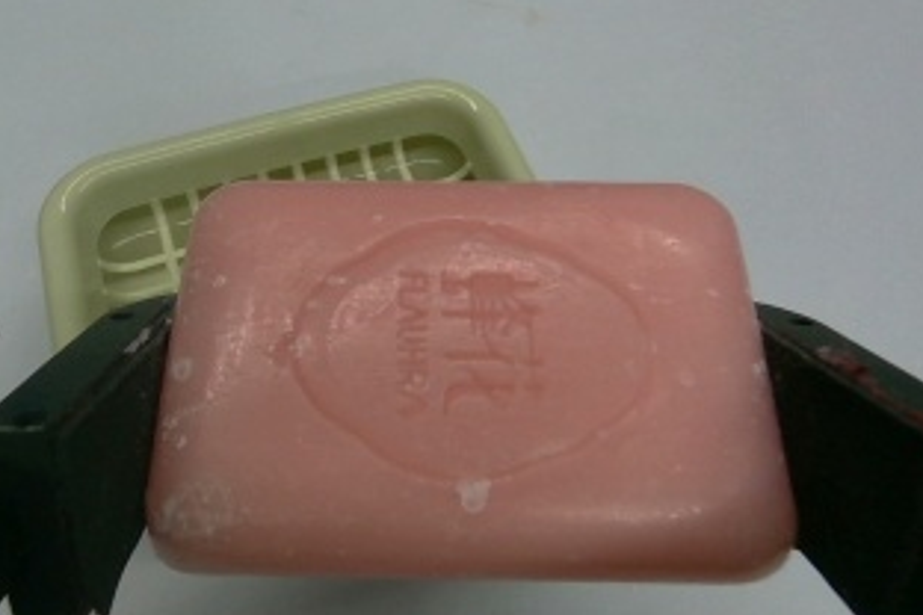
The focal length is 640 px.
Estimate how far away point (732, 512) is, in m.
0.067
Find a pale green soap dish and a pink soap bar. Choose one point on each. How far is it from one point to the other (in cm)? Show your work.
Pale green soap dish: at (264, 146), depth ≈ 16.9 cm
Pink soap bar: at (468, 382), depth ≈ 7.1 cm
Offset across the image ≈ 6.4 cm
Depth offset = 16.9 - 7.1 = 9.8 cm
Straight-line distance = √(offset across the image² + depth offset²) = √(6.4² + 9.8²) = 11.7 cm
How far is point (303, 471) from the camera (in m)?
0.068
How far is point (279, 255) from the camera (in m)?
0.077
